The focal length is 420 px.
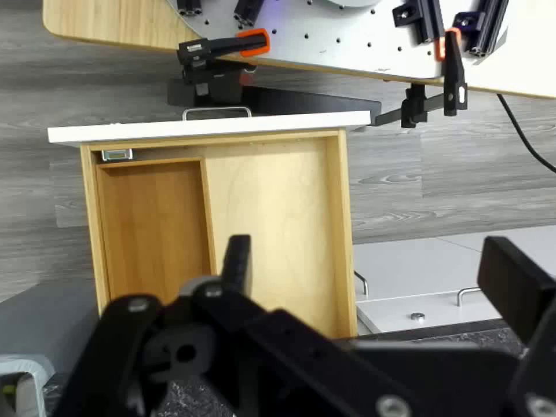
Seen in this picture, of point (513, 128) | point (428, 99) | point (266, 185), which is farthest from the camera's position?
point (513, 128)

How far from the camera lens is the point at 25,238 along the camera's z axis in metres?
1.362

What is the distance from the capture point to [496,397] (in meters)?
0.081

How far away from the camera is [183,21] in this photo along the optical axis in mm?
510

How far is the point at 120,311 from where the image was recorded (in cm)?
10.5

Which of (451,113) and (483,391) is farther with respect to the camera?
(451,113)

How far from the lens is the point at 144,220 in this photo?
2.233ft

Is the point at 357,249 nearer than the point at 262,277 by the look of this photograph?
No

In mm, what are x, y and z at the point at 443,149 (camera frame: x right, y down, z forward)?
(588, -210, 1491)

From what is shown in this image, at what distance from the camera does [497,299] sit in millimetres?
146

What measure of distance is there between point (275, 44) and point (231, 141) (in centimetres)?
17.4

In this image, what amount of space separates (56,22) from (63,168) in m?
0.958

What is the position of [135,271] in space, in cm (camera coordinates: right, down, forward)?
(-22.8, 10.1, 68.6)

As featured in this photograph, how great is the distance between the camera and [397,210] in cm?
149.0

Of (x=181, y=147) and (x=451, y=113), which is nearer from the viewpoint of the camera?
(x=451, y=113)

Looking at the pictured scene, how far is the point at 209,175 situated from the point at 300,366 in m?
0.632

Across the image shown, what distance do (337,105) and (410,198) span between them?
0.428m

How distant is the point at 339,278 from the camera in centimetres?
71.0

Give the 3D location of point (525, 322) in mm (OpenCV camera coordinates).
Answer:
(76, 35, 129)

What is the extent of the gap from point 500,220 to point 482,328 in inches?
41.65

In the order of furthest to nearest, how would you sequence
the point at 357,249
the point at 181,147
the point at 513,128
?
the point at 513,128 > the point at 357,249 > the point at 181,147

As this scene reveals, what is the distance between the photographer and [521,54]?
0.567 m

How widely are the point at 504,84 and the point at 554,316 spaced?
22.22 inches
